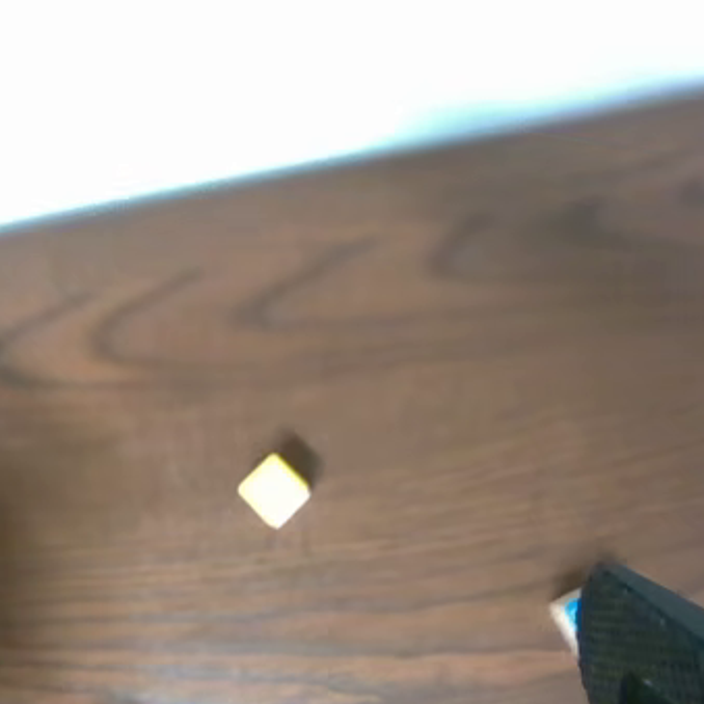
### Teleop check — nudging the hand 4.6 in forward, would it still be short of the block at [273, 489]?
yes

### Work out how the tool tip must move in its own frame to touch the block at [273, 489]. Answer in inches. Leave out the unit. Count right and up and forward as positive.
(0.3, -6.2, 10.3)

